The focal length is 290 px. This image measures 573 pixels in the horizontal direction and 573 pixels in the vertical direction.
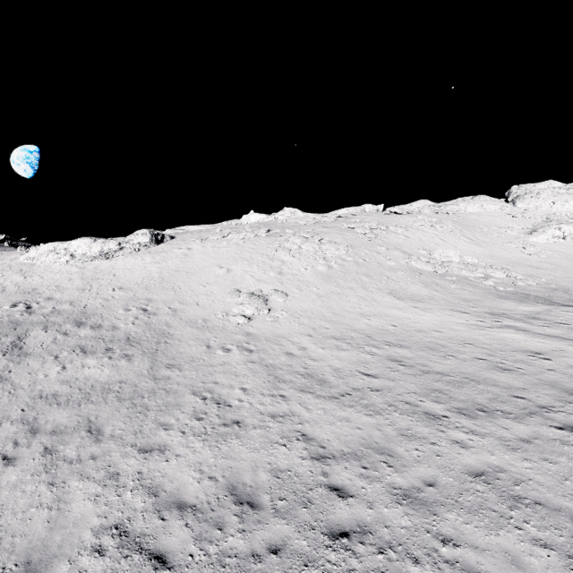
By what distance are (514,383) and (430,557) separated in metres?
8.70

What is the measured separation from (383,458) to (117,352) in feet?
42.5

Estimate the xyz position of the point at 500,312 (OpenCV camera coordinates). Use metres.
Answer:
(14.35, 1.77, 19.25)

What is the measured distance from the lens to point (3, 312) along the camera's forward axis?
1827cm

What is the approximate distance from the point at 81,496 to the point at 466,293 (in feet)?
82.6

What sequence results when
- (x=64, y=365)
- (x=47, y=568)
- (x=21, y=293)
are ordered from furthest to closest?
1. (x=21, y=293)
2. (x=64, y=365)
3. (x=47, y=568)

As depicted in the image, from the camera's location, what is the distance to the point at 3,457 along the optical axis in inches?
324

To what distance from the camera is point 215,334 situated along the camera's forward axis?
16.4 m

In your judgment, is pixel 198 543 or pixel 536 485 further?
pixel 536 485

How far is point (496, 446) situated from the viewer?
841 cm

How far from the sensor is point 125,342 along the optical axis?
50.3 ft

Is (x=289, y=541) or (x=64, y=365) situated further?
(x=64, y=365)

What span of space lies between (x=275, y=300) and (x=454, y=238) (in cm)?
2820

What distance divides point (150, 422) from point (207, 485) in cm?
351

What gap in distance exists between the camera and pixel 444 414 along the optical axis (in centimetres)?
982

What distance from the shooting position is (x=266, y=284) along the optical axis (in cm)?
2322

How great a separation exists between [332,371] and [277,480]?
5.94 meters

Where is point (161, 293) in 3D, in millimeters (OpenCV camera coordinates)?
(-9577, 515, 21969)

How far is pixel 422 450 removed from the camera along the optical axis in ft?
27.4

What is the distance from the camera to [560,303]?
21094 mm

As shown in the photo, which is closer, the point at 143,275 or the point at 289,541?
the point at 289,541

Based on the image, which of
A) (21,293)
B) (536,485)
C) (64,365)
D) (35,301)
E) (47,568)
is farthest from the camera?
(21,293)

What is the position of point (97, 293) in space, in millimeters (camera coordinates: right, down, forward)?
(-14458, 513, 21875)
